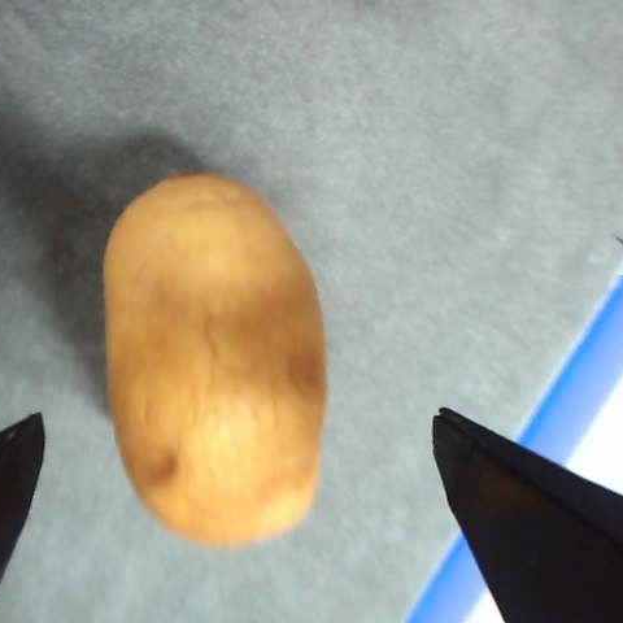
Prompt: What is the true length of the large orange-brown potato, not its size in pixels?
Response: It measures roughly 9.1 cm.

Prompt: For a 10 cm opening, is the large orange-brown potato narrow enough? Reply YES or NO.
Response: YES

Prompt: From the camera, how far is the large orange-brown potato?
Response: Depth: 13.0 cm.

